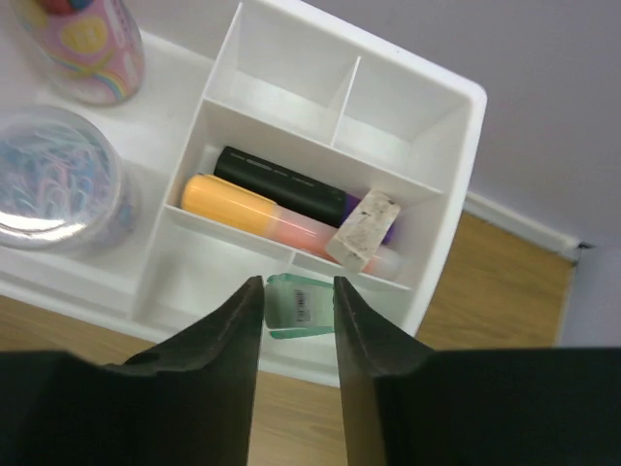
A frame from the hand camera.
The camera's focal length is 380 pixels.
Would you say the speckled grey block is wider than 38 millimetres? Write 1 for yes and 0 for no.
0
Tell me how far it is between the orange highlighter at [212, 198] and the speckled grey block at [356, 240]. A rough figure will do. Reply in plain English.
The Euclidean distance from the orange highlighter at [212, 198] to the speckled grey block at [356, 240] measures 70 millimetres.
